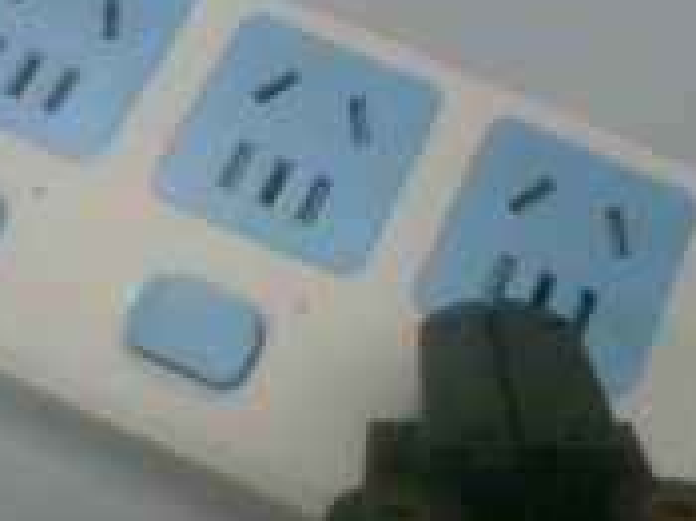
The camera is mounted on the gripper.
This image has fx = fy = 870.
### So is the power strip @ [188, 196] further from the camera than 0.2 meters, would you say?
no

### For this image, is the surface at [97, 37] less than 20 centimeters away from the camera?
yes

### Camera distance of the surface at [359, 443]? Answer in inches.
roughly 4.7 inches

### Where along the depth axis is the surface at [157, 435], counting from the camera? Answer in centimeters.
roughly 12.0 centimeters

